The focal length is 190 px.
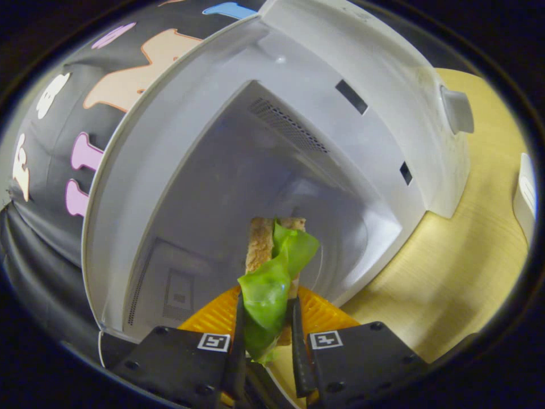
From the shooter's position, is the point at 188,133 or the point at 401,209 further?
the point at 401,209

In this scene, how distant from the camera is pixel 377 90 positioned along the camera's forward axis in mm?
74

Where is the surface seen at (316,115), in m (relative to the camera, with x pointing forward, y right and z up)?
(0.079, 0.022, 0.050)

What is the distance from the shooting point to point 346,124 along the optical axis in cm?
8.5

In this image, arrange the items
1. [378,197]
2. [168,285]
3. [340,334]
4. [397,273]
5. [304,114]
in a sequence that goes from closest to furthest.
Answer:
[340,334]
[304,114]
[378,197]
[397,273]
[168,285]

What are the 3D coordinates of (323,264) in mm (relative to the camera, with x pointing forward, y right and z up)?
(187, 57, -75)

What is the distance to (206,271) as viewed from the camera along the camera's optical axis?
325mm

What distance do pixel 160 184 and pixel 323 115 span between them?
86 mm

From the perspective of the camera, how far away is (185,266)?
0.307m

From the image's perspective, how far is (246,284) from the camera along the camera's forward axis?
93 mm

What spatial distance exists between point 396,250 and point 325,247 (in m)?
0.086

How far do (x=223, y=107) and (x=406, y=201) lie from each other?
0.158 metres

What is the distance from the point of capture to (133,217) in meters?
0.068

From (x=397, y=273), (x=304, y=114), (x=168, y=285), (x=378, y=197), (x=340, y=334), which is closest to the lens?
(x=340, y=334)

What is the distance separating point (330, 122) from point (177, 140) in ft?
0.242

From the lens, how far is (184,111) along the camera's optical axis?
59mm

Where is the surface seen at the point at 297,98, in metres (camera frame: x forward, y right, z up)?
(0.072, 0.012, 0.056)

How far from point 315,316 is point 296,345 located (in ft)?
0.099

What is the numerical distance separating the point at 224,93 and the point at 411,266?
225 millimetres

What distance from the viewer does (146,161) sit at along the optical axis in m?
0.061

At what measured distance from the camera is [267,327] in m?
0.082

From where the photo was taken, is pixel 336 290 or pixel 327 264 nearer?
pixel 336 290

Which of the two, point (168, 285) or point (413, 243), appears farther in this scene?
point (168, 285)
